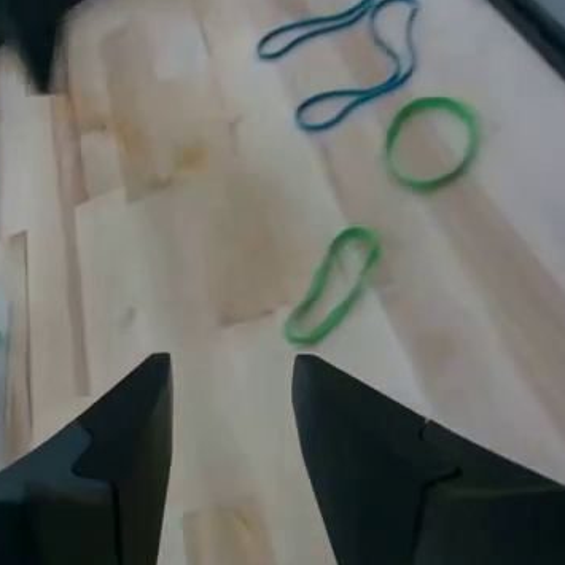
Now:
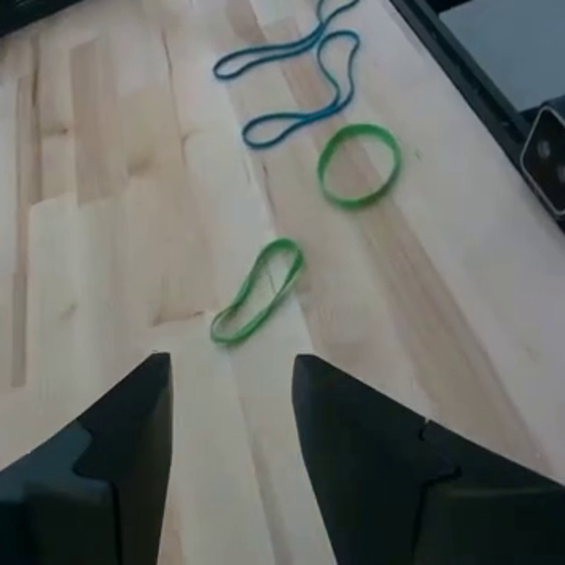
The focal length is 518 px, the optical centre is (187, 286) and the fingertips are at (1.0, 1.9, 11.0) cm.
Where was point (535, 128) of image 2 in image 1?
out of view
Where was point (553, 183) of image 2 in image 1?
out of view
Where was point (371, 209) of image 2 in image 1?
[449, 189]
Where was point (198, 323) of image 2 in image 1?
[269, 323]
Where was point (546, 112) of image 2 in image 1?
out of view
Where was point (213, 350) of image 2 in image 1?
[289, 349]
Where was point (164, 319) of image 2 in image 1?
[232, 319]
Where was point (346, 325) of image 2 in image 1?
[430, 317]
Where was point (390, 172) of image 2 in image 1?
[466, 148]
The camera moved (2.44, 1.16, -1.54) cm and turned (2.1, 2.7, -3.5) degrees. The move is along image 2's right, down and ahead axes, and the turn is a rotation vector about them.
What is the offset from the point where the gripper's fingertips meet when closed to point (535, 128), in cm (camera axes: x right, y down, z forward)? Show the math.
Same point in image 1: out of view, so can't triangulate
Depth ≈ 25.7 cm
Right of the camera ≈ 17.5 cm
Down from the camera ≈ -8.0 cm
From the fingertips = (right, down, depth) - fingertips = (17.5, -8.0, 25.7) - (1.0, 1.9, 11.0) = (16.5, -9.9, 14.7) cm
Between the fingers? no
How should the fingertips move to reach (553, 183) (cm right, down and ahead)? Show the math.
Same point in image 1: out of view, so can't triangulate
Depth ≈ 25.6 cm
Right of the camera ≈ 18.3 cm
Down from the camera ≈ -5.2 cm
From the fingertips = (right, down, depth) - fingertips = (18.3, -5.2, 25.6) - (1.0, 1.9, 11.0) = (17.3, -7.1, 14.6) cm
Between the fingers? no
